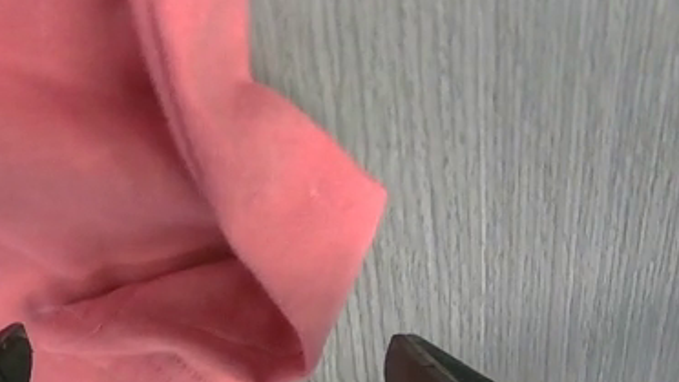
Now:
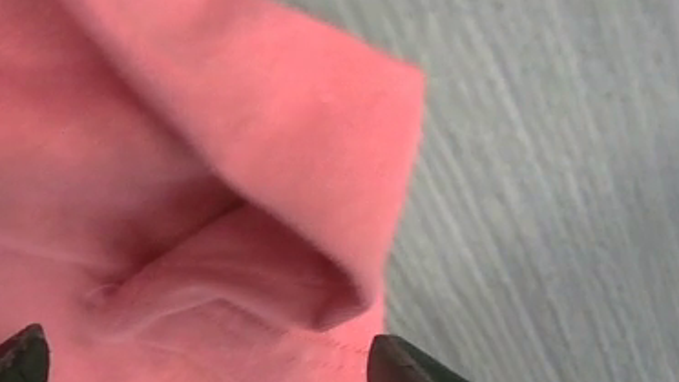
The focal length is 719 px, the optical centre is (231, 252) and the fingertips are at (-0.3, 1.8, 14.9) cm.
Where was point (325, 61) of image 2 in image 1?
[320, 163]
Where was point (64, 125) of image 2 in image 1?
[95, 147]
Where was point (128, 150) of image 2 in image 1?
[140, 187]
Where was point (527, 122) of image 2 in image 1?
[437, 257]
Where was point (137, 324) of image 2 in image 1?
[73, 336]
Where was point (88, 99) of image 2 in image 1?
[120, 133]
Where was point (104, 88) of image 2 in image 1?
[135, 128]
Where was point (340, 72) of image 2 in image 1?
[329, 175]
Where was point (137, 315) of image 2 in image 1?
[77, 328]
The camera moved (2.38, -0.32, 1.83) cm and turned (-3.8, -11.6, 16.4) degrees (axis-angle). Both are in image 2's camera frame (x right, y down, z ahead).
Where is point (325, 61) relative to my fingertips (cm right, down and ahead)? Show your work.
Same point in image 1: (320, 163)
Lens distortion: small
With the camera's turn undone = (320, 163) rotated by (3.8, 11.6, -16.4) degrees = (436, 65)
Shift in x = 436 - 325 = 111 px
Pixels from centre = 436 - 231 = 205 px
Depth = (focal length · move right - pixels from centre · move ahead) / shift = (719 · 2.38 - 205 · 1.83) / 111 = (1711.22 - 375.15) / 111 = 1336.07 / 111 = 12.0 cm
Right of the camera = (x - centre x) · depth / focal length = (325 - 231) · 12.0 / 719 = 1.6 cm
Down from the camera = (y - centre y) · depth / focal length = (61 - 252) · 12.0 / 719 = -3.2 cm
From the fingertips = (right, down, depth) - fingertips = (1.6, -3.2, 12.0) - (-0.3, 1.8, 14.9) = (1.9, -5.0, -2.9) cm
Between the fingers? no
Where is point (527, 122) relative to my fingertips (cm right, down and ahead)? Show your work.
Same point in image 1: (437, 257)
Lens distortion: small
With the camera's turn undone = (437, 257) rotated by (3.8, 11.6, -16.4) degrees = (591, 123)
Shift in x = 591 - 527 = 64 px
Pixels from centre = 591 - 231 = 360 px
Depth = (focal length · move right - pixels from centre · move ahead) / shift = (719 · 2.38 - 360 · 1.83) / 64 = (1711.22 - 658.8) / 64 = 1052.42 / 64 = 16.4 cm
Right of the camera = (x - centre x) · depth / focal length = (527 - 231) · 16.4 / 719 = 6.8 cm
Down from the camera = (y - centre y) · depth / focal length = (122 - 252) · 16.4 / 719 = -3.0 cm
From the fingertips = (right, down, depth) - fingertips = (6.8, -3.0, 16.4) - (-0.3, 1.8, 14.9) = (7.1, -4.8, 1.5) cm
Between the fingers? no
